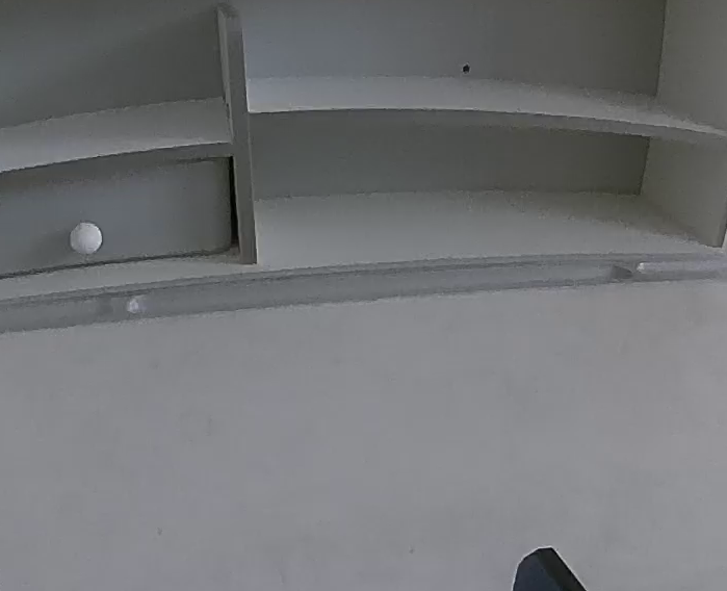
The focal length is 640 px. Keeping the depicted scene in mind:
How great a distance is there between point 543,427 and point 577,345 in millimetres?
98

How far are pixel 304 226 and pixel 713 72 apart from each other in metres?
0.46

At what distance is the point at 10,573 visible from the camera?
24.0cm

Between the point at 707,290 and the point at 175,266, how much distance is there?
0.47 m

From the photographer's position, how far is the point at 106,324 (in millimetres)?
425

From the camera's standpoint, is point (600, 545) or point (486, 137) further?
point (486, 137)

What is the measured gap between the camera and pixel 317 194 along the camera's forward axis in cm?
64.0

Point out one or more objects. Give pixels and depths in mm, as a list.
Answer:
- drawer (97,228): 472 mm

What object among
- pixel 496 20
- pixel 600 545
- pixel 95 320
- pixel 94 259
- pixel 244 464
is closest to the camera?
pixel 600 545

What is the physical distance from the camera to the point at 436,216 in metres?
0.60

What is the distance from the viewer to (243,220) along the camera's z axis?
1.598 ft

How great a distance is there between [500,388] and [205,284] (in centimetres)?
23.1

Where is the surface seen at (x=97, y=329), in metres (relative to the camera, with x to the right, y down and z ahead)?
(-0.184, 0.021, 0.418)

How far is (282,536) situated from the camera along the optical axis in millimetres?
279

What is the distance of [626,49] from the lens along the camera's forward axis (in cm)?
63.7

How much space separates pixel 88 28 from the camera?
19.99 inches

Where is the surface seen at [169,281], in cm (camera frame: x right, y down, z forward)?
(-14.8, -1.2, 47.4)

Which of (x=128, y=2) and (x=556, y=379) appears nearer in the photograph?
(x=556, y=379)
